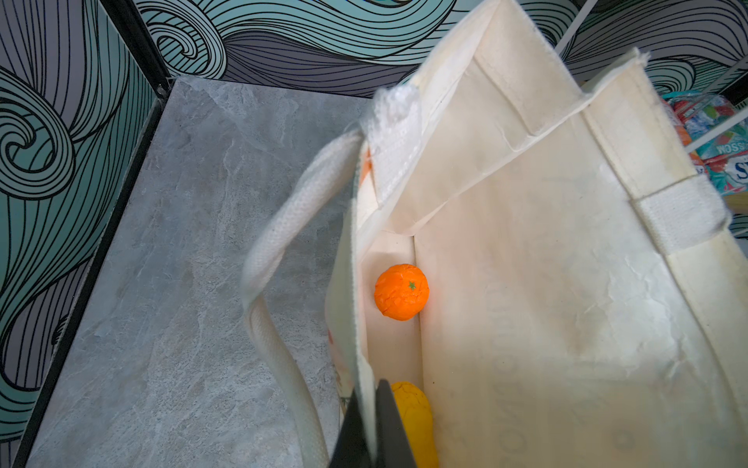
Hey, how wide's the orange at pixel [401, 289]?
Somewhere near 70 mm.
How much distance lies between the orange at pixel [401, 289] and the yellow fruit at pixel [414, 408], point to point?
Around 120 mm, point to point.
